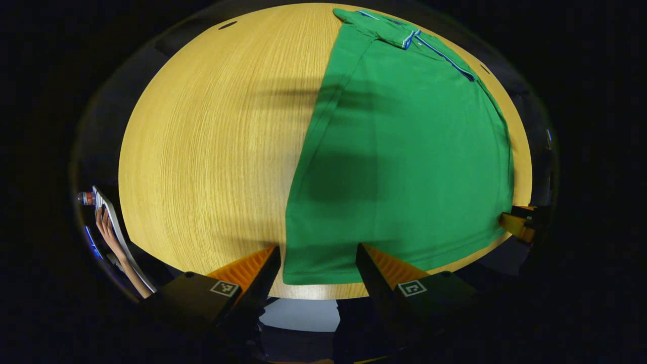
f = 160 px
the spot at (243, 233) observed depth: 13 centimetres
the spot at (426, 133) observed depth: 13 centimetres
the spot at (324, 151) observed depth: 13 centimetres
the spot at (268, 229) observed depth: 13 centimetres
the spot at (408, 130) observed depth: 13 centimetres
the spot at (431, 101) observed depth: 13 centimetres
